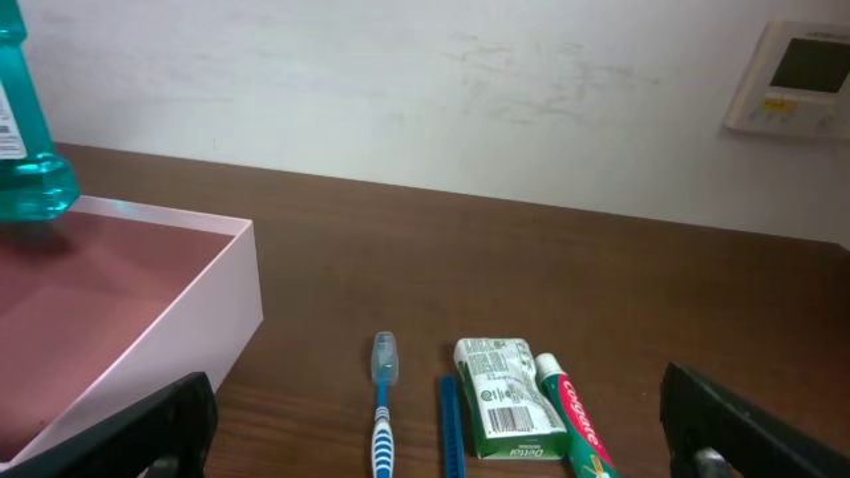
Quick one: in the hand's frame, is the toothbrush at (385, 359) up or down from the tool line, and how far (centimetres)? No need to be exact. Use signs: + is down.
13
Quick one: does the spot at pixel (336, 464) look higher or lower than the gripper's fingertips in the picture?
lower
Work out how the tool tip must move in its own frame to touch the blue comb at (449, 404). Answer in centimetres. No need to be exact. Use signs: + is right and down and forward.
[2, 15, 14]
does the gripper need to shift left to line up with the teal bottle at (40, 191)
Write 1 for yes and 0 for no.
1
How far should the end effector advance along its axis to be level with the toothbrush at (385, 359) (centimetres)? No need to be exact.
17
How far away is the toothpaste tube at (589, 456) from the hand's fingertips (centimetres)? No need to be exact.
21
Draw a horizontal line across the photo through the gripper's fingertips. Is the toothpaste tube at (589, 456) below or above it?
below
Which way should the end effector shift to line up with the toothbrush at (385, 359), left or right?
left
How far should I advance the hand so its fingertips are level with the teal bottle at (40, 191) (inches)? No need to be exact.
7
